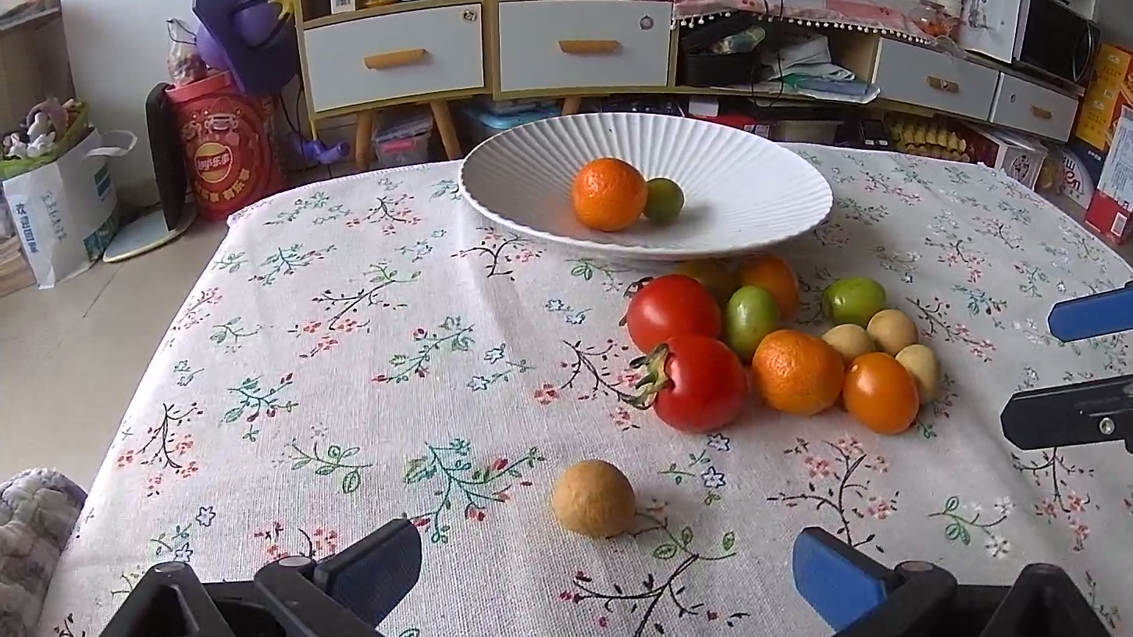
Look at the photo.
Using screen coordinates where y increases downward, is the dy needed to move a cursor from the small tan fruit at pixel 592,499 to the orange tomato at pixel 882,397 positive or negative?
Negative.

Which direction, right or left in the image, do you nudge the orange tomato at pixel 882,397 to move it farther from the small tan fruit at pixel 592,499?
Right.

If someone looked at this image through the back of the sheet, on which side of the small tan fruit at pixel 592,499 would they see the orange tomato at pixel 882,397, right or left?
Left.

